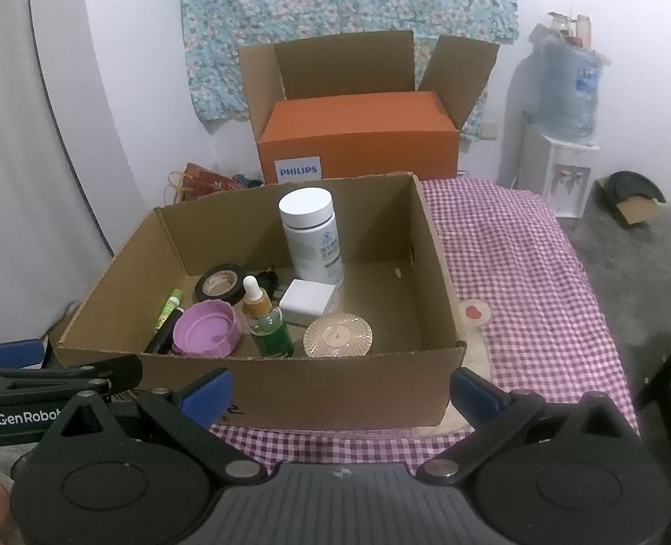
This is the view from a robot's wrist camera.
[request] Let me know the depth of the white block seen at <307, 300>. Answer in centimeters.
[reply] 32.8 centimeters
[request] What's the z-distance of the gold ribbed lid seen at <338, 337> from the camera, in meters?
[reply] 0.269 meters
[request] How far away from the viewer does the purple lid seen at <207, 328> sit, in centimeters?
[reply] 34.3 centimeters
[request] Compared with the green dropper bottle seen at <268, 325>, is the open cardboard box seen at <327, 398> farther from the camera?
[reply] no
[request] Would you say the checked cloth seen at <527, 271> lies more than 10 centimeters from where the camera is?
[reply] yes
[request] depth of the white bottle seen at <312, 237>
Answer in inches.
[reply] 12.5 inches
